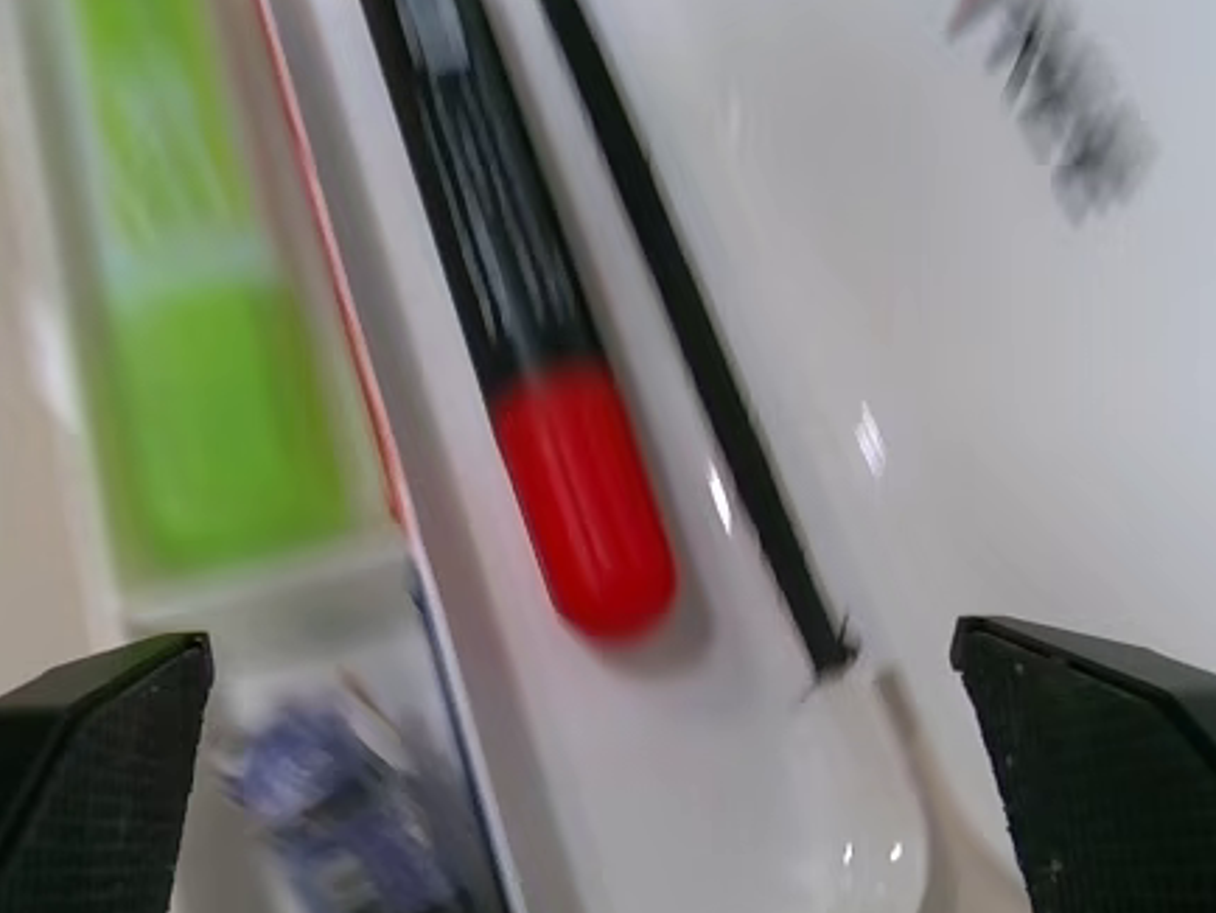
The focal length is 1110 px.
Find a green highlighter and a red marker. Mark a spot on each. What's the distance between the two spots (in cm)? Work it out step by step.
Green highlighter: at (217, 455), depth ≈ 14.4 cm
Red marker: at (558, 415), depth ≈ 14.4 cm
Difference in the image plane ≈ 4.5 cm
Depth difference = 14.4 − 14.4 = 0.0 cm
Total distance = √(difference in the image plane² + depth difference²) = √(4.5² + 0.0²) = 4.5 cm
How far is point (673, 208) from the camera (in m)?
0.162
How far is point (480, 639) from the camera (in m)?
0.145
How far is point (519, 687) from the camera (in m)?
0.143
